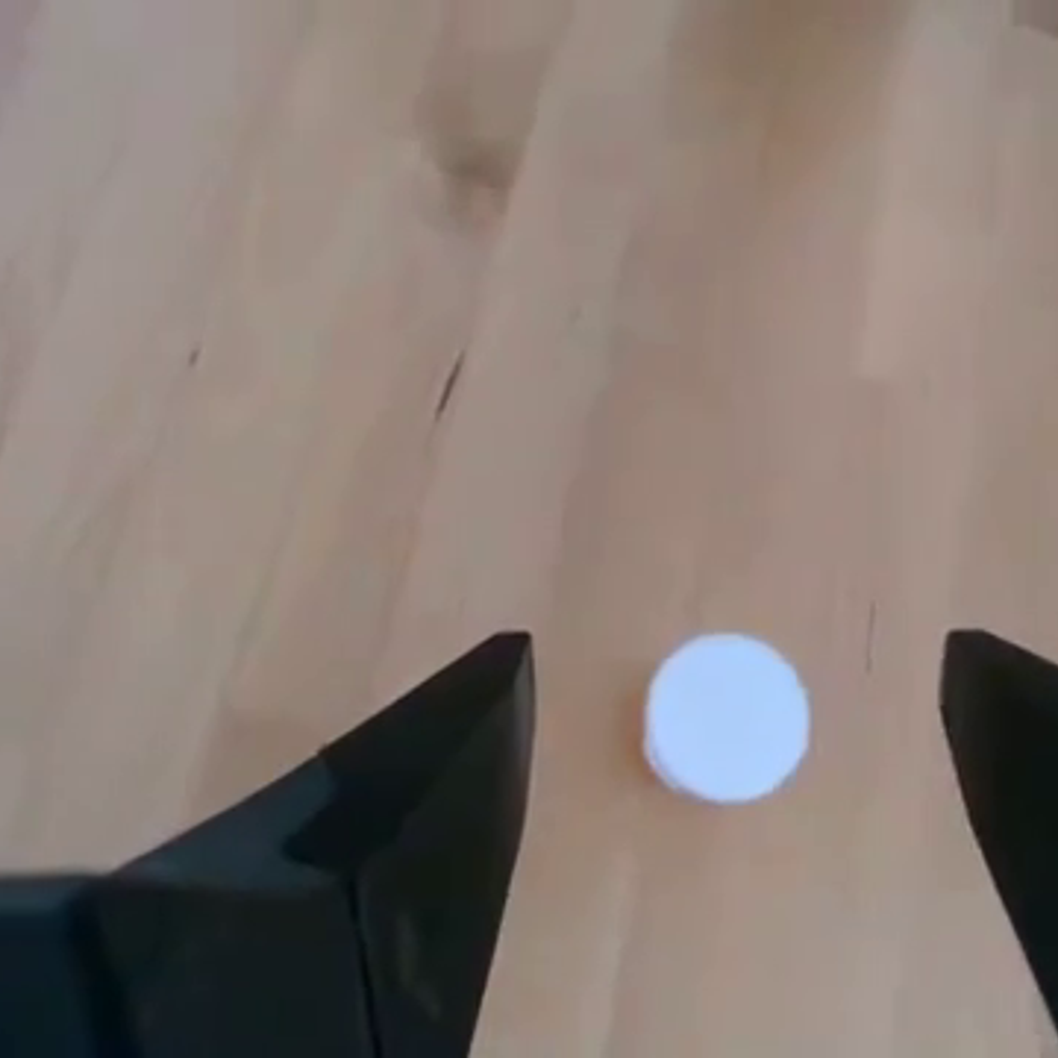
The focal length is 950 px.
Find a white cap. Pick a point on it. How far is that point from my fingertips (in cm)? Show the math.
Where the fingertips would meet: at (746, 683), depth ~ 10.9 cm
White cap: at (724, 715), depth ~ 25.3 cm
Ahead = object depth - fingertip depth = 25.3 - 10.9 = 14.4 cm
Right of the fingertips ~ 0.8 cm
Down from the fingertips ~ 3.3 cm
Distance = sqrt(ahead**2 + right**2 + down**2) = sqrt(14.4**2 + 0.8**2 + 3.3**2) = 14.8 cm
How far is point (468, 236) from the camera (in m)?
0.357
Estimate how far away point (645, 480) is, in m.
0.340
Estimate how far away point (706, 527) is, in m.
0.338
